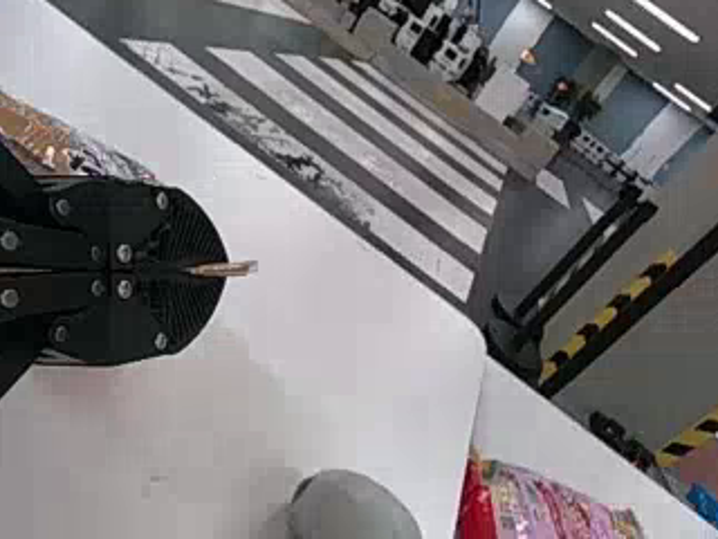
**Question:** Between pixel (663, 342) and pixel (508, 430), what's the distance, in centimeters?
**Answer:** around 187.4 cm

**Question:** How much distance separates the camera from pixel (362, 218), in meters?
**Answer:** around 2.516 m

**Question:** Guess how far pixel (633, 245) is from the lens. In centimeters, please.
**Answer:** around 229.3 cm

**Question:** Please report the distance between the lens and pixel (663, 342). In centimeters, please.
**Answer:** around 202.0 cm

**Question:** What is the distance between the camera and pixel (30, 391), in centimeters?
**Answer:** around 25.5 cm

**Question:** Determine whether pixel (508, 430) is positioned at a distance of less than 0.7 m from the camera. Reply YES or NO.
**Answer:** YES

